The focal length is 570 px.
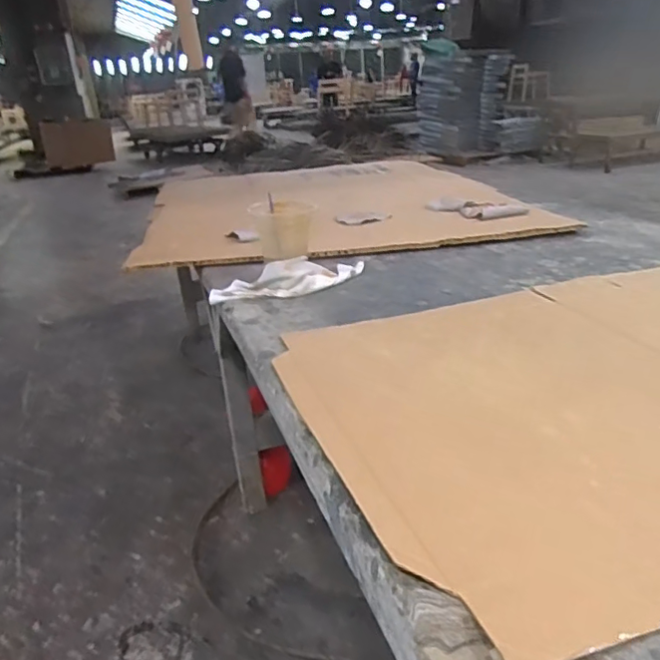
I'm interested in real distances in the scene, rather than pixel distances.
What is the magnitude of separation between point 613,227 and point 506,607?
1.023 m

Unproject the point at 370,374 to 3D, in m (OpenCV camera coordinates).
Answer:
(0.046, 0.050, 0.644)

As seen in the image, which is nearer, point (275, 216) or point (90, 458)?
point (275, 216)

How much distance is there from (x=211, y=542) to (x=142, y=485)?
1.065 ft

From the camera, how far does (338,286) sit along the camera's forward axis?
95.3 cm

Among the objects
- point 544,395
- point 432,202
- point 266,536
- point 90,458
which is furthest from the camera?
point 90,458

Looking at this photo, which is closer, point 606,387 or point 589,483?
point 589,483

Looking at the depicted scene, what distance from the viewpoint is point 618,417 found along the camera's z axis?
546 millimetres

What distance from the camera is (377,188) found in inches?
62.59

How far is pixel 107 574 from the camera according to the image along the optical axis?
4.033 feet

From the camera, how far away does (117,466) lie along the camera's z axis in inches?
62.45

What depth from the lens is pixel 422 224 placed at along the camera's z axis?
1299 millimetres

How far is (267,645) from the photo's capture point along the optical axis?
1032mm

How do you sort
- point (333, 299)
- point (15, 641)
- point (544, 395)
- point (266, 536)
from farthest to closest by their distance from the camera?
point (266, 536)
point (15, 641)
point (333, 299)
point (544, 395)

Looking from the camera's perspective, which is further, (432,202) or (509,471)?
(432,202)

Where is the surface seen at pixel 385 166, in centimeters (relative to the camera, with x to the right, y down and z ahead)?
(22.1, -65.2, 226.5)

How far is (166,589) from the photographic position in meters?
1.180

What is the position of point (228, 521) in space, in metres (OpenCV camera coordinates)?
(-0.242, 0.459, 1.356)

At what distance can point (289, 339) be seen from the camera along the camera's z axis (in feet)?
2.486

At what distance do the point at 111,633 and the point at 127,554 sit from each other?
0.208m

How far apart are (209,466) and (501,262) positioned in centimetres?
97.8

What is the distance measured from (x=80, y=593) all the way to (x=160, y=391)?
2.685ft

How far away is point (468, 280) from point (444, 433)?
0.480 metres
